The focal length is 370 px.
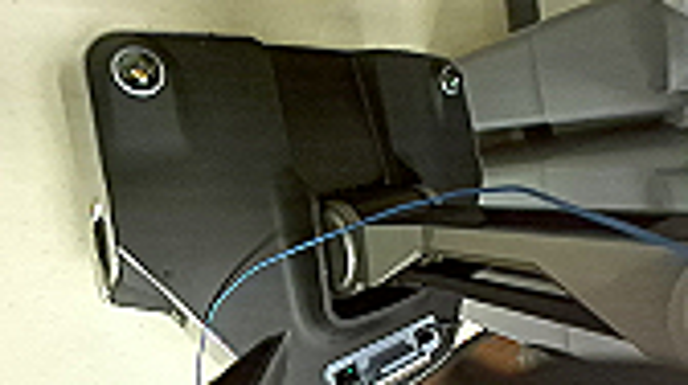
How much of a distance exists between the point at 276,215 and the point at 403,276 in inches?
7.18

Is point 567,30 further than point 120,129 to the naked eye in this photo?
Yes

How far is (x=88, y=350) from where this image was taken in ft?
2.094

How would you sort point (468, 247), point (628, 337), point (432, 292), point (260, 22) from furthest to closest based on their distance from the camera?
point (260, 22) → point (432, 292) → point (468, 247) → point (628, 337)

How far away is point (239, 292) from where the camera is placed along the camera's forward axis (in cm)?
45.0

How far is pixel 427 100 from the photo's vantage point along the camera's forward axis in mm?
693

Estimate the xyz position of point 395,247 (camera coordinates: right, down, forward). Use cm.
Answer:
(5.6, 6.1, 40.8)

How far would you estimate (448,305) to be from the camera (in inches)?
26.16

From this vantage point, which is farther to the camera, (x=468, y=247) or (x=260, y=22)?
(x=260, y=22)

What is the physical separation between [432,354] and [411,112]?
41.9 centimetres

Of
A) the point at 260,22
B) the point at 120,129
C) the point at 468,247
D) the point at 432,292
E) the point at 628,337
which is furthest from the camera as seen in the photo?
the point at 260,22

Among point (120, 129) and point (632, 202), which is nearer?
point (120, 129)

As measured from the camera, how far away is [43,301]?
2.000 ft

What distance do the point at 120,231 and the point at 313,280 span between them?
229mm

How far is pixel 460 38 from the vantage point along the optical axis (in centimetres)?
122.5

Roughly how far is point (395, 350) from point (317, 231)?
0.797 feet

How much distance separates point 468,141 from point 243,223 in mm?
479

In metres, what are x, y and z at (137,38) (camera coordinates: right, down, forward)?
(-0.241, -0.179, 0.433)

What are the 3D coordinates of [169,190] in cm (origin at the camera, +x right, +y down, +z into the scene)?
(-20.4, -0.2, 43.6)

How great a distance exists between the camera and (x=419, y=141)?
0.665m

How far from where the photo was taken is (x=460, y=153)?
0.718 metres

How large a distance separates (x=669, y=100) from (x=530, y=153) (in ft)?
0.935

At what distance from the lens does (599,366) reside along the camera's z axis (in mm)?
156
